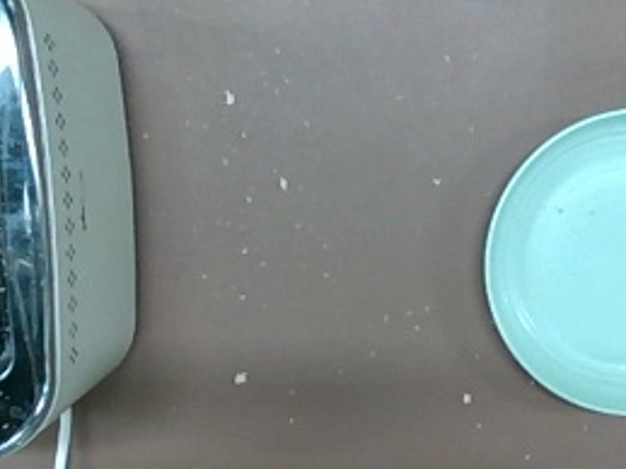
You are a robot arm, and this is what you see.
The picture puts the spot at column 373, row 250 at a depth of 0.62m.
The camera's distance to the spot at column 378, row 269 comes out to 0.62m.
From the lens, the spot at column 518, row 151 is about 0.61m away.
The spot at column 129, row 448 has a depth from the camera of 0.64m.
The straight-line distance between the spot at column 378, row 269 and the spot at column 129, row 448 is 0.21m.
The actual distance between the spot at column 414, row 30 and the spot at column 518, row 151 is close to 0.10m.
The picture puts the spot at column 414, row 30 at a depth of 0.60m.
Going straight from the spot at column 126, row 20 to the spot at column 373, row 250 covers 0.22m.
